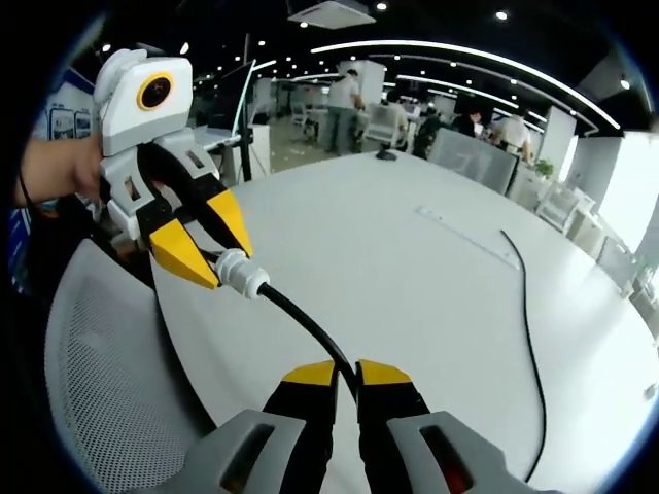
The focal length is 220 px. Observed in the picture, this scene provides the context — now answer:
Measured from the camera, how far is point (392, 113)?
2408 mm

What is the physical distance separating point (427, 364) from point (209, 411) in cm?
26.0

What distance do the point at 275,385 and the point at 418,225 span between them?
1.390ft

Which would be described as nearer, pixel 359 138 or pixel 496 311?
pixel 496 311

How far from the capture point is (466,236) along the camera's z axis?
46.3 centimetres

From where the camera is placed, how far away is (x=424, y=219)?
49.8cm

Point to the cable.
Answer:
[306, 322]

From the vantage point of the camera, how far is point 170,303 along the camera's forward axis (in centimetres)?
25.6

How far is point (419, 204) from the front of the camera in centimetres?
56.4

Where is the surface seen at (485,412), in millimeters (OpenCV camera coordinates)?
(178, 190, 167)

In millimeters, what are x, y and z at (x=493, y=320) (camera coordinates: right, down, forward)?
(249, 105, 276)

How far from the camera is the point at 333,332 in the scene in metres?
0.26

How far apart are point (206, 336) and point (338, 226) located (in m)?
0.32

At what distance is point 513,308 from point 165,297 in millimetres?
595

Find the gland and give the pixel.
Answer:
(244, 272)

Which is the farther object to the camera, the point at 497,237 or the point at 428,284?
the point at 497,237

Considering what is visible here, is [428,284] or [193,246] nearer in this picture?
[193,246]

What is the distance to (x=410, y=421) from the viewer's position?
0.05 m

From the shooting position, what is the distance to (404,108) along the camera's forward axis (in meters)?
2.79
